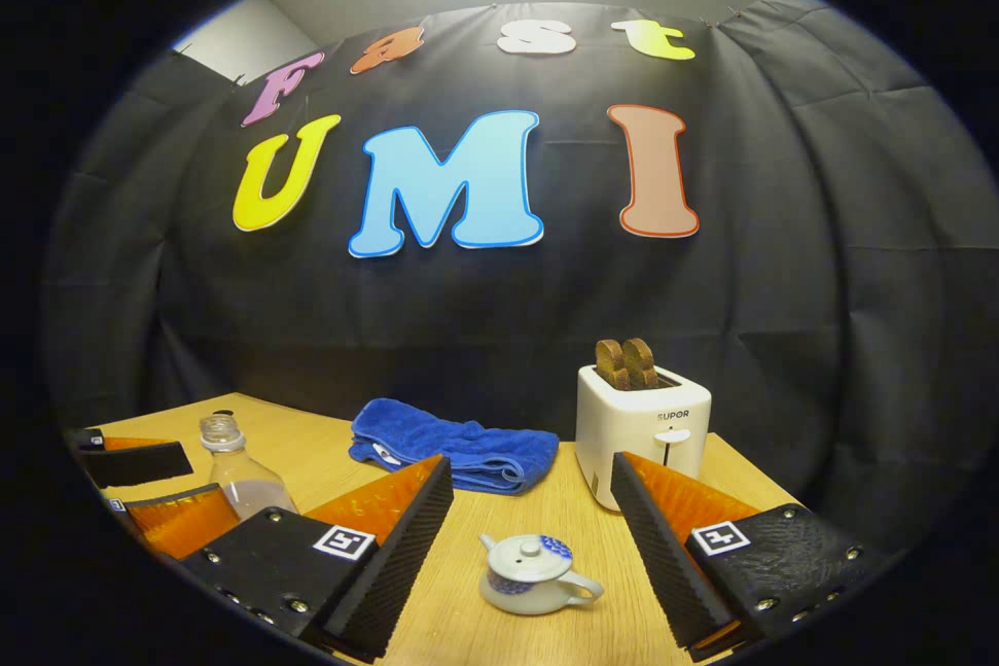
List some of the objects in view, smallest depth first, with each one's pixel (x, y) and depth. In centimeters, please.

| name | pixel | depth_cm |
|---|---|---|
| white toaster | [667, 424] | 28.5 |
| blue towel | [393, 434] | 45.1 |
| blue letter M | [488, 161] | 49.6 |
| brown letter I | [657, 206] | 51.5 |

